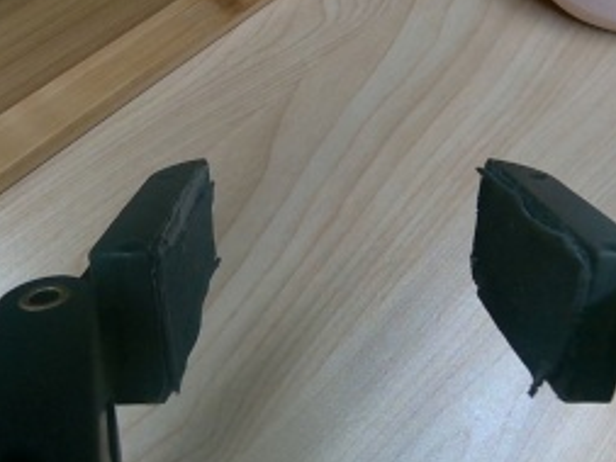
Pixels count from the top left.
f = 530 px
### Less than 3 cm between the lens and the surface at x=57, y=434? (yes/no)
no

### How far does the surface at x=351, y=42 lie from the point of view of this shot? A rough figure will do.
23 cm

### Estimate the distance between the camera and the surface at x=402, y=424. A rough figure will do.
17 cm

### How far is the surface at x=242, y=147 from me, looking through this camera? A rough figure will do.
20 cm

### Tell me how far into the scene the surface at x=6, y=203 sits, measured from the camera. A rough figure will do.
19 cm

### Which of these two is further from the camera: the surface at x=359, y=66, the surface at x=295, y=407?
the surface at x=359, y=66

